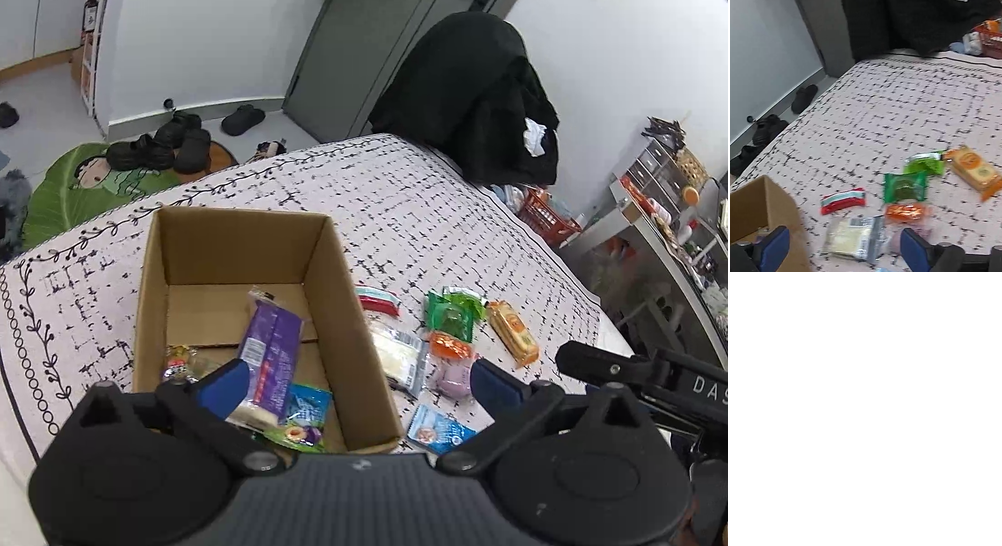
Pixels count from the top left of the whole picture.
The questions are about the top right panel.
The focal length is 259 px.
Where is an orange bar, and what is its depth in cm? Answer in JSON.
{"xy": [975, 170], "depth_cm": 32.9}
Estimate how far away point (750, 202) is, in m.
0.384
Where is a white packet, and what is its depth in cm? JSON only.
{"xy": [853, 238], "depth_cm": 34.1}
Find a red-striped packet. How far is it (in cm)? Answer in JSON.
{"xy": [844, 201], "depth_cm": 40.2}
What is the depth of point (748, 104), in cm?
147.4
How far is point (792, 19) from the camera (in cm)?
145.9
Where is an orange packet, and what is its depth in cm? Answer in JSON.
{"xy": [906, 213], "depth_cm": 33.8}
